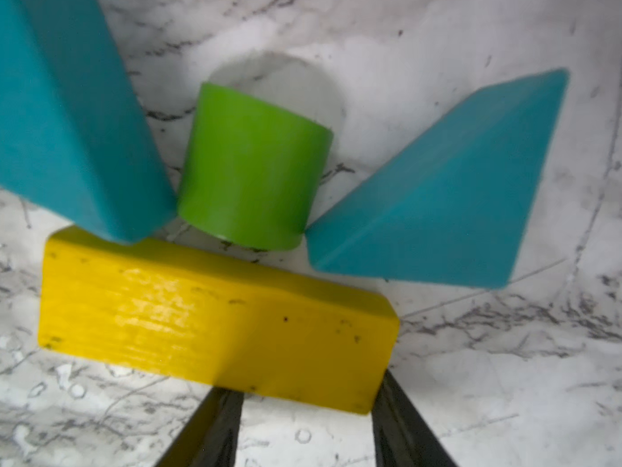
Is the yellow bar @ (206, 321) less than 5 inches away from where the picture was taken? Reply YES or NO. YES.
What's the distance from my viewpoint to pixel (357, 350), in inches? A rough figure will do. Approx. 3 inches.
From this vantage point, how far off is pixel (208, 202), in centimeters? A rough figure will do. Approx. 7 centimeters.
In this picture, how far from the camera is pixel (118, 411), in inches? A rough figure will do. Approx. 4 inches.
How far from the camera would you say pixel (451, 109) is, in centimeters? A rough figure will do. Approx. 8 centimeters.
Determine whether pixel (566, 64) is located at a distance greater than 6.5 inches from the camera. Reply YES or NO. NO.
